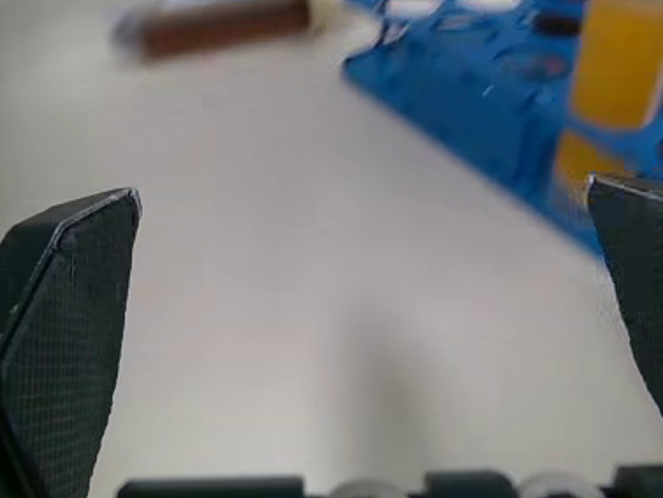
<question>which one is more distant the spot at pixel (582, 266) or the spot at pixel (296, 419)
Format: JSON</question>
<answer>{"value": "spot at pixel (582, 266)"}</answer>
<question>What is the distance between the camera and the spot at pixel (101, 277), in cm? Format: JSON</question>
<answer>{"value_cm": 8.5}</answer>
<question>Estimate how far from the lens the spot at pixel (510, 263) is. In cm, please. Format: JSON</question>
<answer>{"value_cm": 23.4}</answer>
